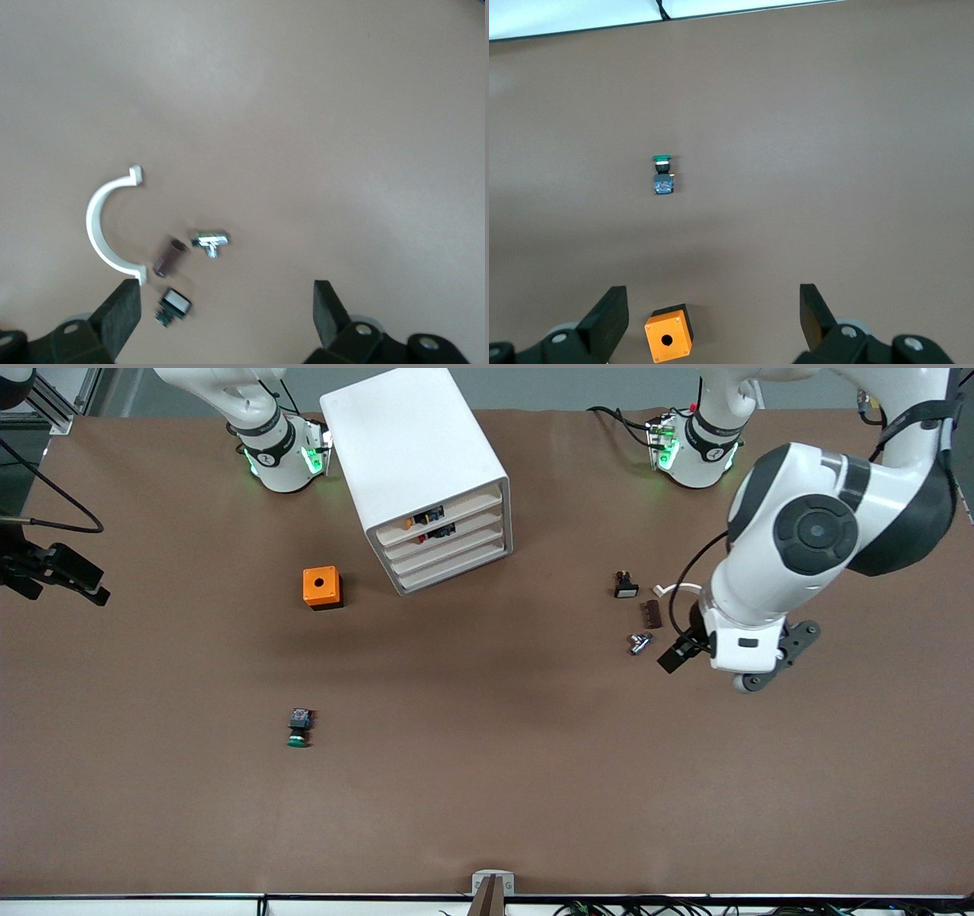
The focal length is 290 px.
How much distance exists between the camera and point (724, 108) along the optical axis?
2.029ft

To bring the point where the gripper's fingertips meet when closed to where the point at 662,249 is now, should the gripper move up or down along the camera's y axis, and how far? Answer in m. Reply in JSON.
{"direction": "down", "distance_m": 0.082}

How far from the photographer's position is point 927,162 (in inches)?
24.18

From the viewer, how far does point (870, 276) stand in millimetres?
621

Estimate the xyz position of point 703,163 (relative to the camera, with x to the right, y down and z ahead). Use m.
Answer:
(-0.062, -0.043, 0.621)

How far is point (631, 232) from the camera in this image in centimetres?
62.5

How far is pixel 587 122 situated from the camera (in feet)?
2.041

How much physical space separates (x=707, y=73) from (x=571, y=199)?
39.5 cm

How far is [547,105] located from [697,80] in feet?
1.071

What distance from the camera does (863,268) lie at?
62.1cm

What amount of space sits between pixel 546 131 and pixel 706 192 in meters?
0.366

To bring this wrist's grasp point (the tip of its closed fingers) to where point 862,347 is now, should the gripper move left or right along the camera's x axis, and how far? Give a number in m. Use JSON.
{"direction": "right", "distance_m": 0.054}

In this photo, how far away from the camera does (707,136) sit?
0.620m

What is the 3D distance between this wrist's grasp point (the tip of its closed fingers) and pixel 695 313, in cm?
51.8

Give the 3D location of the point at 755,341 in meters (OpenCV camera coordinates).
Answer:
(0.049, 0.341, 0.627)

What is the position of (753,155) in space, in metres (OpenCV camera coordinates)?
(0.043, -0.058, 0.620)

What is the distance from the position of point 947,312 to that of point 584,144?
0.854 meters

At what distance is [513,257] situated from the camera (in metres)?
0.629

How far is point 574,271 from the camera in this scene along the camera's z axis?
628 millimetres

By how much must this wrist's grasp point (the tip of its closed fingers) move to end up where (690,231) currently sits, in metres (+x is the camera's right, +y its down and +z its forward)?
(-0.081, 0.043, 0.460)

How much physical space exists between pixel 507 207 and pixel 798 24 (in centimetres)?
73.4

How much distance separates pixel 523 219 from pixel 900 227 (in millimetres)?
807
